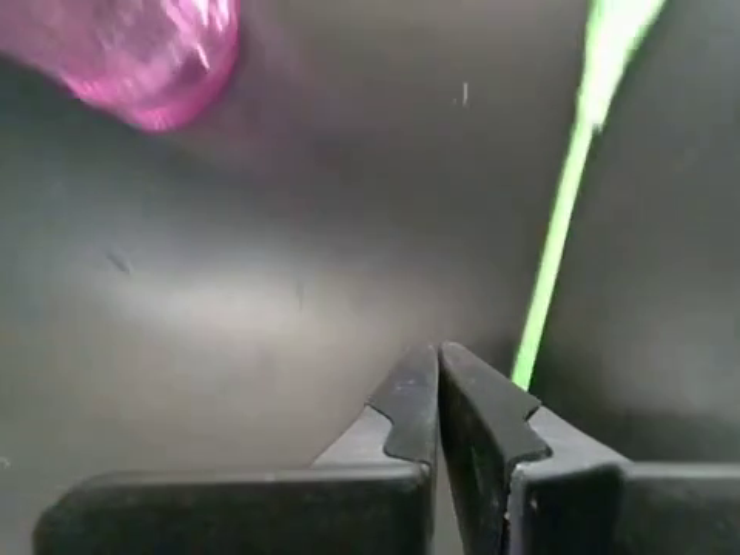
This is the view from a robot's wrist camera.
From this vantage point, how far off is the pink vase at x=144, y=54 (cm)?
17.2 cm

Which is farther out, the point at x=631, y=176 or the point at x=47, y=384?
the point at x=47, y=384

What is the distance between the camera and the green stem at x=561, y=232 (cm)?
13.5 cm

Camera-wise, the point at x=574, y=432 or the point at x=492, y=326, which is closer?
the point at x=574, y=432

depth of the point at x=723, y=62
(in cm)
12.4 cm

